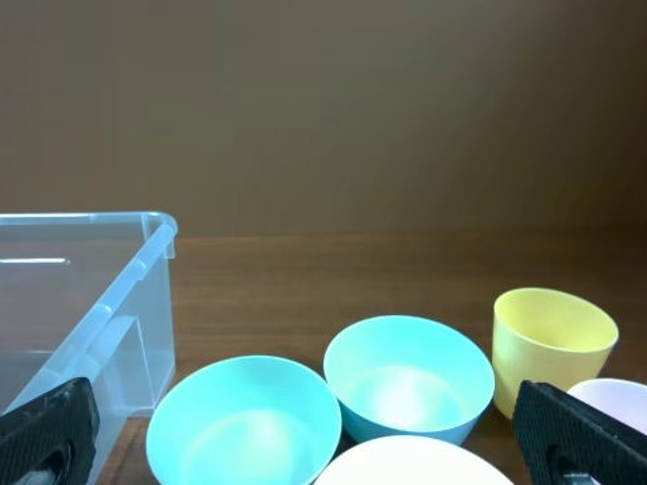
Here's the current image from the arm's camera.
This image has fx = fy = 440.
Question: If the end effector travels 5 inches straight along where it's pointed, does it stop short of the yellow cup?
Answer: Yes.

Question: For alignment with the yellow cup, would you move the gripper left or right?
Answer: Right.

Question: How much more must the gripper move forward for its fingers to be level with the container @ 46,283? (Unit: inches)
Answer: 9.4 inches.

Question: How far apart sideways are the gripper tips and the blue bowl @ 244,430, and in what direction? (Unit: inches)
Answer: 2.1 inches left.

